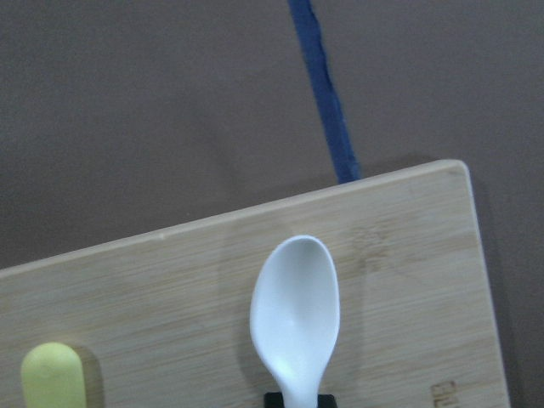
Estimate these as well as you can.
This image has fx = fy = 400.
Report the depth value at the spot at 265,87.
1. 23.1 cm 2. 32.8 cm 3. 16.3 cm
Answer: 3
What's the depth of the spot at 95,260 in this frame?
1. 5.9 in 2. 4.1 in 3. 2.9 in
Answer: 1
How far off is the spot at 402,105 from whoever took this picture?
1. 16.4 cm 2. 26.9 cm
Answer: 1
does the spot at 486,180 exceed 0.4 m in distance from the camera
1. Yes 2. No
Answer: 2
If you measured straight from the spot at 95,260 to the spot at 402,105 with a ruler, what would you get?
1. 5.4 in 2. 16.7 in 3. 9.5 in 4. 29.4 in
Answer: 1
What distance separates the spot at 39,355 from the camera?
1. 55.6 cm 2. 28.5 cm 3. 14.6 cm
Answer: 3
